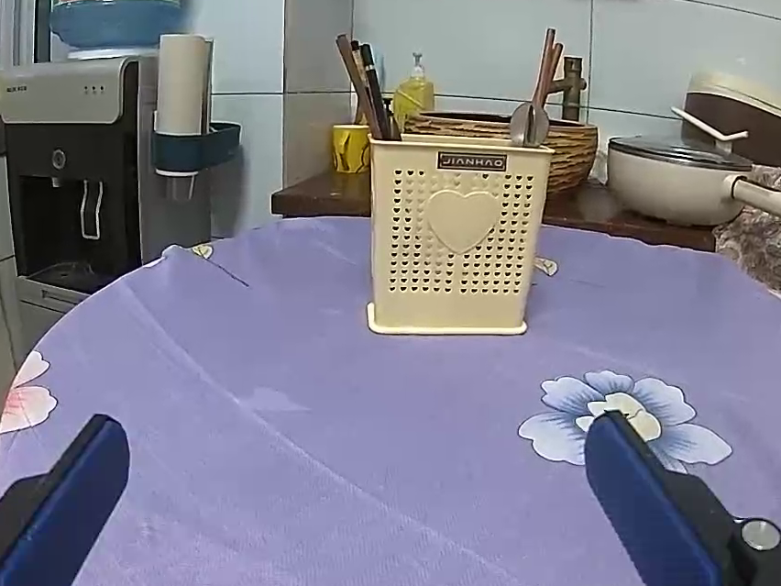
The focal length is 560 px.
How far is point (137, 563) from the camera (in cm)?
20.7
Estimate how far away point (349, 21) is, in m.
1.330
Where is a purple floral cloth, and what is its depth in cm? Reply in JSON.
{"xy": [357, 576], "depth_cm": 21.2}
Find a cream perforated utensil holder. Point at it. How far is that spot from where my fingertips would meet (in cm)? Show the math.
Where the fingertips would meet: pixel (354, 400), depth ~ 13.1 cm
Cream perforated utensil holder: pixel (455, 208), depth ~ 42.2 cm
Ahead = object depth - fingertip depth = 42.2 - 13.1 = 29.1 cm
Right of the fingertips ~ 7.6 cm
Down from the fingertips ~ -6.9 cm
Total distance = sqrt(ahead**2 + right**2 + down**2) = sqrt(29.1**2 + 7.6**2 + (-6.9)**2) = 30.9 cm
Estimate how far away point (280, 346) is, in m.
0.426
